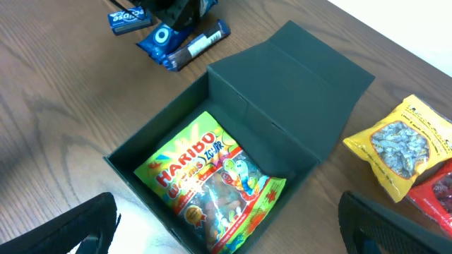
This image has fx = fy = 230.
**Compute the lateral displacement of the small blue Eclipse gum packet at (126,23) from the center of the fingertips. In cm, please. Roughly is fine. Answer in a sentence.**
Compared with the fingertips, the small blue Eclipse gum packet at (126,23) sits off to the side by 19 centimeters to the left.

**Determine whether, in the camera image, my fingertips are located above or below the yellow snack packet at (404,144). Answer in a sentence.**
In the camera image, the fingertips are below the yellow snack packet at (404,144).

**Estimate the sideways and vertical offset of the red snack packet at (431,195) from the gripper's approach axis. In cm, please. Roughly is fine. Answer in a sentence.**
Aligning the claw with the red snack packet at (431,195) in the end effector's frame takes 29 centimeters to the right and 15 centimeters down.

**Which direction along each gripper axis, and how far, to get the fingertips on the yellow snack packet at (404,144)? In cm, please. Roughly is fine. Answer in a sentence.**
The hand-frame displacement from the fingertips to the yellow snack packet at (404,144) is 27 centimeters to the right, 10 centimeters down and 23 centimeters forward.

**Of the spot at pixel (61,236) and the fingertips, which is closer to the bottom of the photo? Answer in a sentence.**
The spot at pixel (61,236) is closer to the bottom edge than the fingertips.

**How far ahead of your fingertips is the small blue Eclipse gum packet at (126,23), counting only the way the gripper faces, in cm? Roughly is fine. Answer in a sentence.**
The fingertips would come level with the small blue Eclipse gum packet at (126,23) after a forward move of 40 centimeters.

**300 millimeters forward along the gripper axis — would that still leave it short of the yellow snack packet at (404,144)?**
No

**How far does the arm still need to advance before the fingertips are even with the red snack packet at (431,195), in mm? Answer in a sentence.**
The along-axis distance from the fingertips to the red snack packet at (431,195) works out to 184 millimeters.

